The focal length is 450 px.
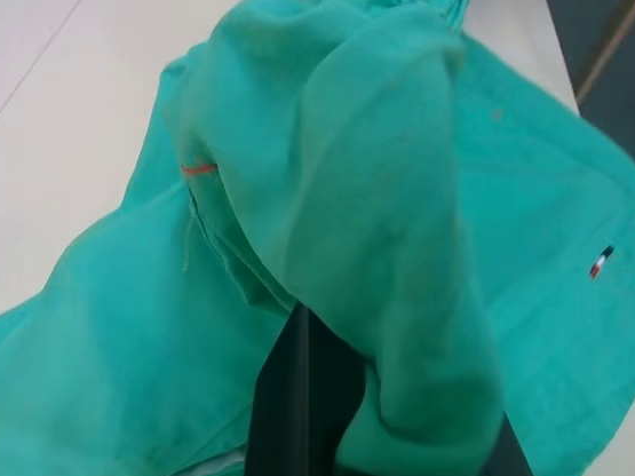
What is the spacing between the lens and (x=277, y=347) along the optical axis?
0.068 meters

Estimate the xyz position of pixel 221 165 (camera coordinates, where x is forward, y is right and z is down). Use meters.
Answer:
(0.074, -0.016, -0.012)

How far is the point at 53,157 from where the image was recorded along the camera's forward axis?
258 mm

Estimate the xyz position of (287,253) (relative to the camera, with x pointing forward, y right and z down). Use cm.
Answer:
(6.4, -0.4, 0.2)

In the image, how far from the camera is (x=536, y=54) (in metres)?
0.309

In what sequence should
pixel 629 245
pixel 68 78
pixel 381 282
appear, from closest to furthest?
pixel 381 282, pixel 629 245, pixel 68 78

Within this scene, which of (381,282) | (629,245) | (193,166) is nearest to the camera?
(381,282)

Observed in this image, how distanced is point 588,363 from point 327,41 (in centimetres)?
17.2

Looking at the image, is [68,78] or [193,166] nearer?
[193,166]

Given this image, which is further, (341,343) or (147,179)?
(147,179)

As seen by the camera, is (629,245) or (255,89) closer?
(255,89)

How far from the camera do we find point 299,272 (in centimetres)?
6.4

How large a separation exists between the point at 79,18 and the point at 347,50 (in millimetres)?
353

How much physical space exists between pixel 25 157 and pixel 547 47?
1.136 feet

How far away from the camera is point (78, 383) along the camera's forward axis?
5.83 inches

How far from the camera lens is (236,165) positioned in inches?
2.83

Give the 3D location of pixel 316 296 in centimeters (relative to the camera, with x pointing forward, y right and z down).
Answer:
(6.4, 0.0, 0.8)

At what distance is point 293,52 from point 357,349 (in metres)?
0.047

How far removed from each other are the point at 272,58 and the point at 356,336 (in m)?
0.046

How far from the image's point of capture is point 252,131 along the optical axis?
0.238ft

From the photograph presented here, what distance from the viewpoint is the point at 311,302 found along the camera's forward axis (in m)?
0.065

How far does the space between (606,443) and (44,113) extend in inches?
13.28

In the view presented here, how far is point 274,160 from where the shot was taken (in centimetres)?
7.0
